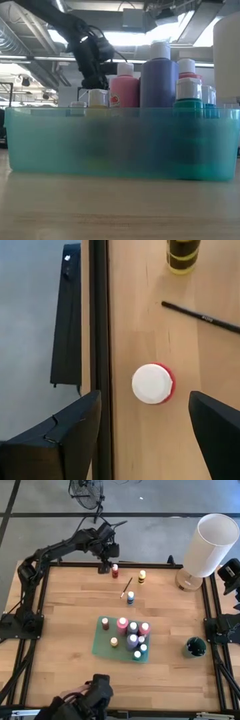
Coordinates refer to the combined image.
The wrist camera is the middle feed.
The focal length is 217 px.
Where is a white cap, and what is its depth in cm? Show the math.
Pixel: (154, 382)
Edge pixels: (131, 383), (175, 383)
Apparent span = 175 − 131 = 44 px
Actual span ≈ 3.0 cm
Depth = focal length × actual span / apparent span = 217 × 3.0 / 44 = 14.8 cm
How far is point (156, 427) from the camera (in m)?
0.24
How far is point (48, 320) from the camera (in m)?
1.24
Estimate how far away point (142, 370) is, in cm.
14.8
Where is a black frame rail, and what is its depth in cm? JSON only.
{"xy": [99, 314], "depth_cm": 25.2}
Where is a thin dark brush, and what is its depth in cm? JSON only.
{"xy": [222, 325], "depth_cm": 23.1}
